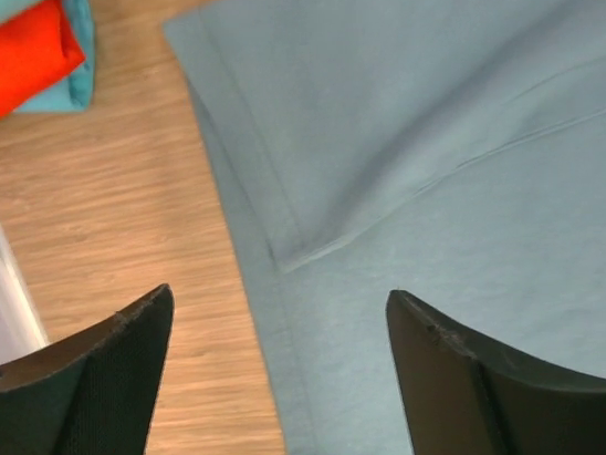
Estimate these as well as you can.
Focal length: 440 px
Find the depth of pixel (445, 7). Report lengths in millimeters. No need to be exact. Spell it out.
Two hundred thirty-four millimetres.
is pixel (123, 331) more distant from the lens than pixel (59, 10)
Nope.
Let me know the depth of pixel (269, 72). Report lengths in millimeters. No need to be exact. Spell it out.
Two hundred fifty-three millimetres.
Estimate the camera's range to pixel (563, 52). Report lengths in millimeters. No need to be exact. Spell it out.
Two hundred thirty-three millimetres.
